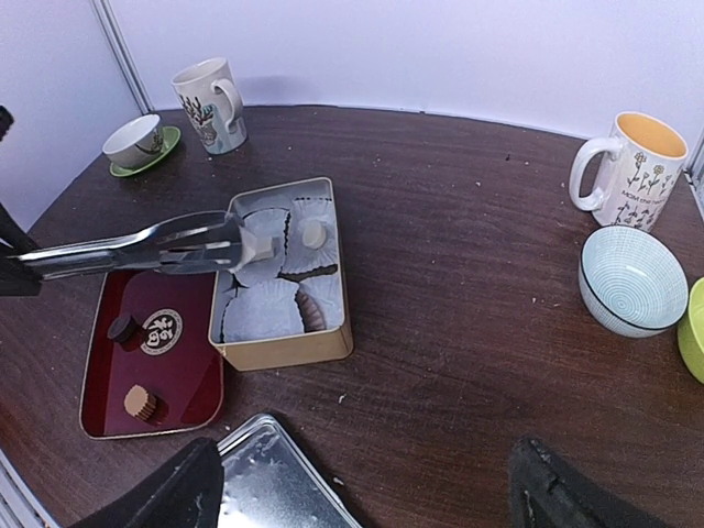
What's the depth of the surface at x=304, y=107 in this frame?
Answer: Estimated at 0.626 metres.
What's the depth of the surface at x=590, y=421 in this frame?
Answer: Estimated at 0.242 metres.
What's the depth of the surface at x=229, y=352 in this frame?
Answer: Estimated at 0.289 metres.
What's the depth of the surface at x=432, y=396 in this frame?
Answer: Estimated at 0.282 metres.
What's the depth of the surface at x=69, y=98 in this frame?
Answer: Estimated at 0.600 metres.
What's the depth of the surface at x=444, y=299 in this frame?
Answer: Estimated at 0.338 metres.
